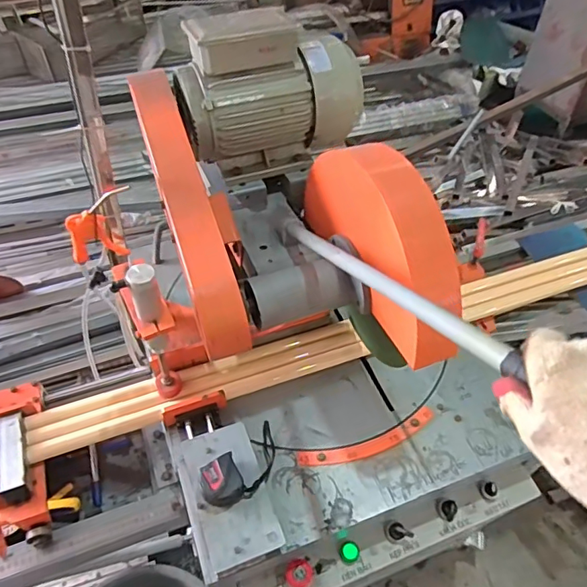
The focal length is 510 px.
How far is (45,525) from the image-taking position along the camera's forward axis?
2.581 ft

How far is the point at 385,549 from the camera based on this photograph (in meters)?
0.833

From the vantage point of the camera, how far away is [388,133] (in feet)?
8.355

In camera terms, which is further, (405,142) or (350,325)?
(405,142)

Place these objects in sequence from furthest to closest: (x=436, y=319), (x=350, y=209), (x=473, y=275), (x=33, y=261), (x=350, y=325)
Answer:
(x=33, y=261)
(x=473, y=275)
(x=350, y=325)
(x=350, y=209)
(x=436, y=319)

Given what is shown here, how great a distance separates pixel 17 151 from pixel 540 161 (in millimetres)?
2362

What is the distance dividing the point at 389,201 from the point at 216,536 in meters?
0.525

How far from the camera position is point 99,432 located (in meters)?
0.823

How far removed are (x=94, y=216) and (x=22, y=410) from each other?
0.349 metres

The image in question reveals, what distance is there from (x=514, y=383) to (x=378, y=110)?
2.402 meters

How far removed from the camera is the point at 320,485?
80.4 cm

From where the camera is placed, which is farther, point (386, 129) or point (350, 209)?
point (386, 129)

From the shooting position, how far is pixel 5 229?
2.086 m

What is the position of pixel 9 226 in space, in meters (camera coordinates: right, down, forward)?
(-1.177, -0.279, 2.102)

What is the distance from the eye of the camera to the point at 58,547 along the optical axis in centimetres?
80.2

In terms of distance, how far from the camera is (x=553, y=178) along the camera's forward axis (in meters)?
2.158

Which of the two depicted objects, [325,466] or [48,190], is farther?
[48,190]

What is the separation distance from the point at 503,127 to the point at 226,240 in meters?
2.272

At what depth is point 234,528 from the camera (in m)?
0.725

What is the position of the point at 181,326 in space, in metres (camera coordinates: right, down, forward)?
(-0.222, 0.064, 1.000)

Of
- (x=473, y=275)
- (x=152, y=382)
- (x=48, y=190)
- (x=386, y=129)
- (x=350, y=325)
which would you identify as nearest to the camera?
(x=152, y=382)

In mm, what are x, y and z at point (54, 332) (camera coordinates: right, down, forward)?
(-813, 131, 1729)

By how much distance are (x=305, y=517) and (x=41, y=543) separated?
41.0cm
